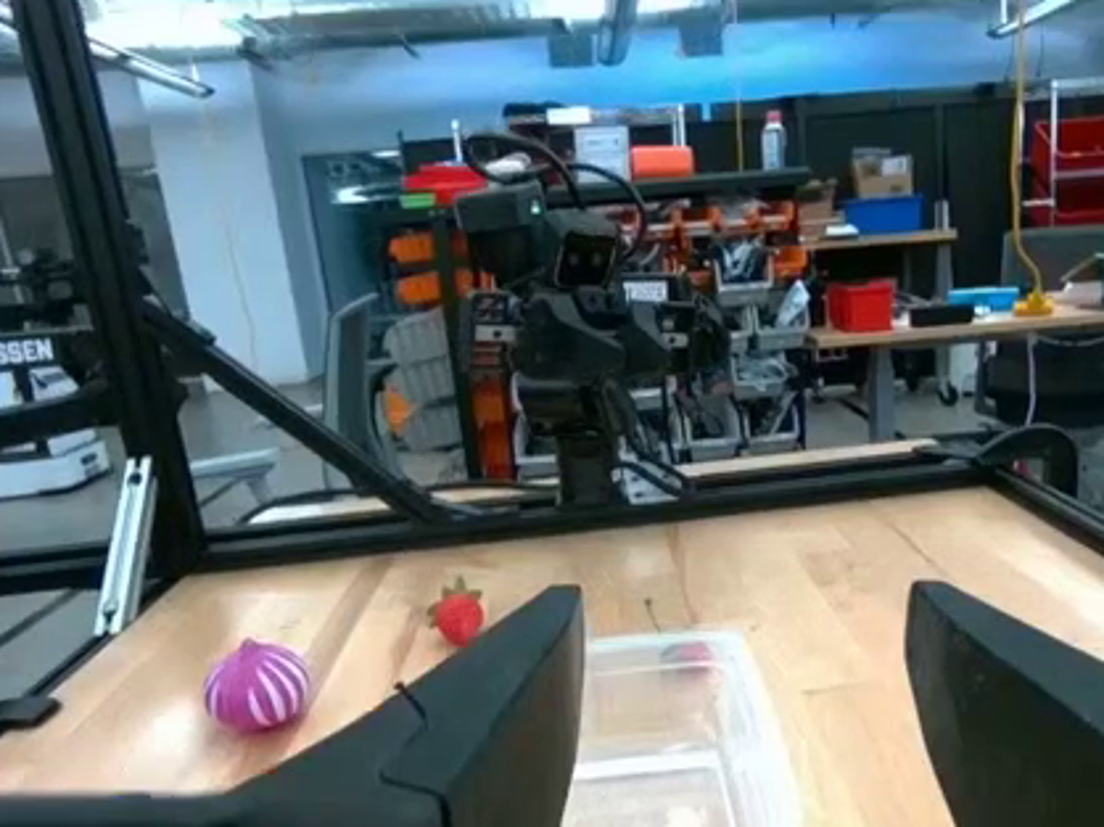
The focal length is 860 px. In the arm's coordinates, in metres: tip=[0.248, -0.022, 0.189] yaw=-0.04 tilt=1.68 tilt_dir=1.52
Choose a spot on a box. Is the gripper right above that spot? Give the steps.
Box: pixel (658, 772)
Spot straight below the gripper: below the image
Error right in the image ≈ -0.030 m
Error up in the image ≈ 0.261 m
Image right, in the arm's axes = (cos(yaw), sin(yaw)) = (cos(-0.04), sin(-0.04)) = (0.999, -0.040)
Image up, in the arm's axes = (-sin(yaw), cos(yaw)) = (0.040, 0.999)
Move = error right × image right + error up × image up = -0.030 × (0.999, -0.040) + 0.261 × (0.040, 0.999) = (-0.020, 0.262) m
Target = tip + move = (0.248, -0.022) + (-0.020, 0.262) = (0.228, 0.240) m
Distance to move = √((-0.020)² + 0.262²) = 0.263 m
Lined up (within 0.02 m)? 0.263 ≥ 0.02, so no
